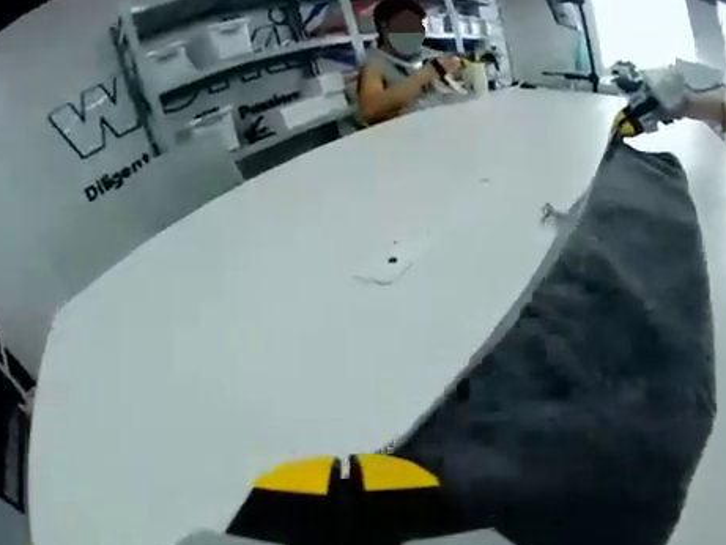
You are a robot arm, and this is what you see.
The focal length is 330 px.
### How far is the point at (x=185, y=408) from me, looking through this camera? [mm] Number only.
224

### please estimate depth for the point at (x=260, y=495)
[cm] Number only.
7

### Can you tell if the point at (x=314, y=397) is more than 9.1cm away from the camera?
Yes

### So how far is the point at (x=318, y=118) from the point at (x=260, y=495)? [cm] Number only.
233

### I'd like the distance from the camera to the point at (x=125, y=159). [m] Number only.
1.87

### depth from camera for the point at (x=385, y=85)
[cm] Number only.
147

